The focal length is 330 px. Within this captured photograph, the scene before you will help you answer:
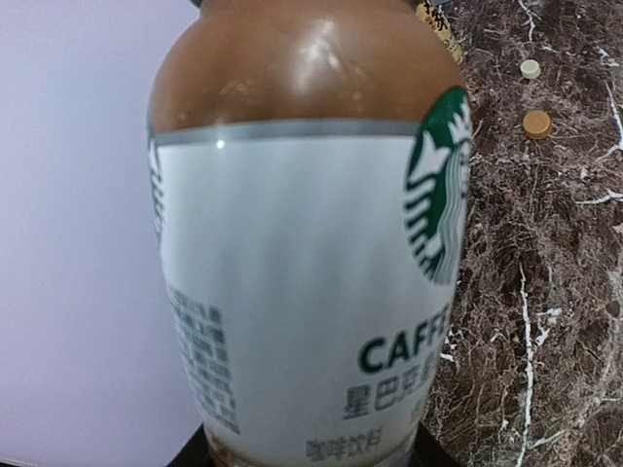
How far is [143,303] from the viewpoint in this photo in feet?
1.743

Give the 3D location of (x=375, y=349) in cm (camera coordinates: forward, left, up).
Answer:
(4.9, -1.1, -1.8)

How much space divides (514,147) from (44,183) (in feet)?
2.261

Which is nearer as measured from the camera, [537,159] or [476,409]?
[476,409]

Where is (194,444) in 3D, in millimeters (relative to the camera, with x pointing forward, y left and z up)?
(65, 25, -49)

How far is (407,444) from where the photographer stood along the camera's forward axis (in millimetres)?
65

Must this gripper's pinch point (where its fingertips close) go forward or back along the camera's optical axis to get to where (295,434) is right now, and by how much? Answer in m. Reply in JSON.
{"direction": "back", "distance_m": 0.040}

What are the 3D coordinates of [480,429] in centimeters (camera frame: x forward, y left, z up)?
(27.6, -18.7, -20.5)

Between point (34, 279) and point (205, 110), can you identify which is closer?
point (205, 110)

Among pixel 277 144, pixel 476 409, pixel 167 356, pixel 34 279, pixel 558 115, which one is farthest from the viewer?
pixel 167 356

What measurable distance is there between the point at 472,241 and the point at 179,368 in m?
0.541

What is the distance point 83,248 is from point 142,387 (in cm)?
27.1

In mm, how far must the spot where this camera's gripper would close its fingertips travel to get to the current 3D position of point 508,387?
296

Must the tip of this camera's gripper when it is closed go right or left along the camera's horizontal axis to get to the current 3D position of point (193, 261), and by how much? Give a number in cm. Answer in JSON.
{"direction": "left", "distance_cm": 1.9}

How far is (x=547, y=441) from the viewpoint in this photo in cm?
22.0

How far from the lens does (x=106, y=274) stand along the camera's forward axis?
0.490m

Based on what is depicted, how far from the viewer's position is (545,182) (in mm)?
319

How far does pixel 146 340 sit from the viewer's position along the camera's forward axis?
532 mm

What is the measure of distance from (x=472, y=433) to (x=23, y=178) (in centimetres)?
69.9

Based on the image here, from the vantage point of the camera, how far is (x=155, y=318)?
0.543 m

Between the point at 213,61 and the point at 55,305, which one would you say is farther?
the point at 55,305

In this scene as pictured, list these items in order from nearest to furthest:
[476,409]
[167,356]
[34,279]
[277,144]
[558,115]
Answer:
[277,144], [476,409], [558,115], [34,279], [167,356]

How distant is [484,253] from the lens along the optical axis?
0.354 metres

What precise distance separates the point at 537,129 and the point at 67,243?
27.60 inches

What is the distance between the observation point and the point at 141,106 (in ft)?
1.703

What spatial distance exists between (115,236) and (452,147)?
565 millimetres

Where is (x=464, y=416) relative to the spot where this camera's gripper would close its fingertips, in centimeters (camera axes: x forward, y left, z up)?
(20.3, -17.2, -14.3)
